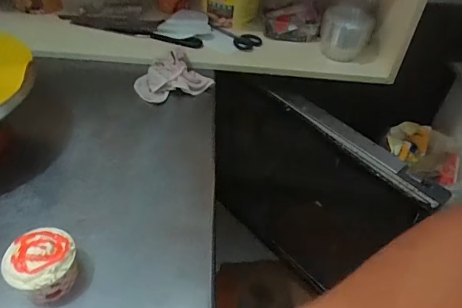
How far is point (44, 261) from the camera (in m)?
0.473
